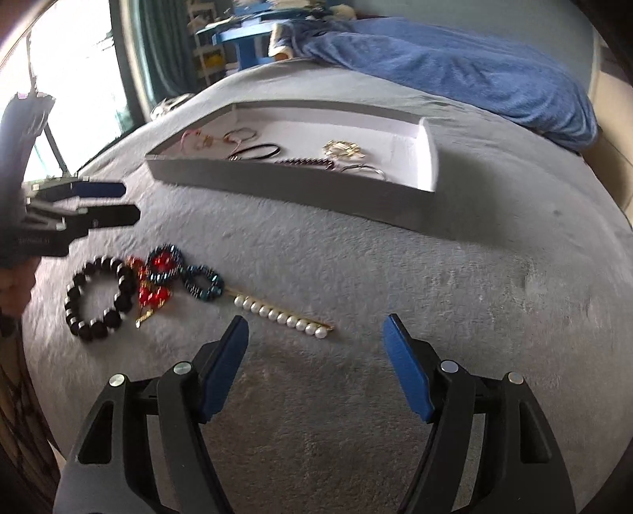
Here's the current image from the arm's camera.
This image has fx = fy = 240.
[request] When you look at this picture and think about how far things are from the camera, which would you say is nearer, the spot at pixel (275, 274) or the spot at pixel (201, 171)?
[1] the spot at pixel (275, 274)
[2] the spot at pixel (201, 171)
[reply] 1
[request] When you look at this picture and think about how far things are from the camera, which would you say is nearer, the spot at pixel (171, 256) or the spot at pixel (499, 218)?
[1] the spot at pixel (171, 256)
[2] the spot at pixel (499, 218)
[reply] 1
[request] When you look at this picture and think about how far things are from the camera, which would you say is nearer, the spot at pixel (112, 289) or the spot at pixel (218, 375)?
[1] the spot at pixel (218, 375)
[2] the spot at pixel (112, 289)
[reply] 1
